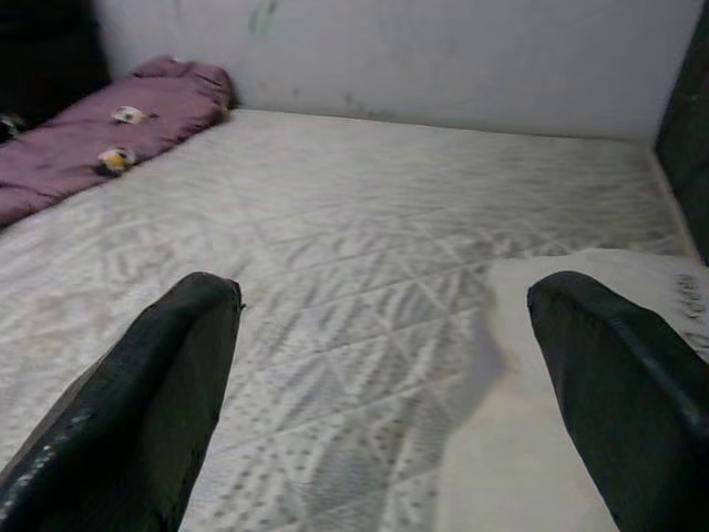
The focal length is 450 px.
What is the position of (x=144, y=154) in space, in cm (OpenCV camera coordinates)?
(-52.8, -26.8, 113.7)

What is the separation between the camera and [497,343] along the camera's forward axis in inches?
17.06

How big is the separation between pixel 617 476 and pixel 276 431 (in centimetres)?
45.8

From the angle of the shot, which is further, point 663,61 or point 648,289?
point 663,61

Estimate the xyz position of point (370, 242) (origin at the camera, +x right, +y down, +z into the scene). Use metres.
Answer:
(0.028, -0.033, 0.785)

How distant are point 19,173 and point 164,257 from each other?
567 millimetres

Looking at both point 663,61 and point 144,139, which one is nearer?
point 663,61

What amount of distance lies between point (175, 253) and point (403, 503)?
0.561 meters

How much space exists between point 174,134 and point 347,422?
101.1 cm

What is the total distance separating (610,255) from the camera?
497 millimetres

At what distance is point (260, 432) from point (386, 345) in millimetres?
190

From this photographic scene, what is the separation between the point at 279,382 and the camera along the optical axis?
0.541 metres

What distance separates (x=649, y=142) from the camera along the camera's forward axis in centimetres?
107.7

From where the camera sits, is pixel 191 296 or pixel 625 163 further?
pixel 625 163

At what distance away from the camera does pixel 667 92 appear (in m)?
1.012

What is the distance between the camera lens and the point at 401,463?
0.457 metres

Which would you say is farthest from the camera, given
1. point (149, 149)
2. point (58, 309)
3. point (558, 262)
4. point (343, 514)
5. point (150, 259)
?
point (149, 149)

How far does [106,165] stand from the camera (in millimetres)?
1065

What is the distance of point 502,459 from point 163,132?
119.3cm

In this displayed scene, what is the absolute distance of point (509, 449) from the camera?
32.5 centimetres

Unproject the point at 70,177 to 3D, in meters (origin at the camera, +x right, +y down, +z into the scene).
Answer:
(-0.645, -0.189, 1.027)

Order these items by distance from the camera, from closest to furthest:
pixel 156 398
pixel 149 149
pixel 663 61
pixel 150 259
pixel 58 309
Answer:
1. pixel 156 398
2. pixel 58 309
3. pixel 150 259
4. pixel 663 61
5. pixel 149 149

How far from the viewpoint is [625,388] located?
2.77 inches
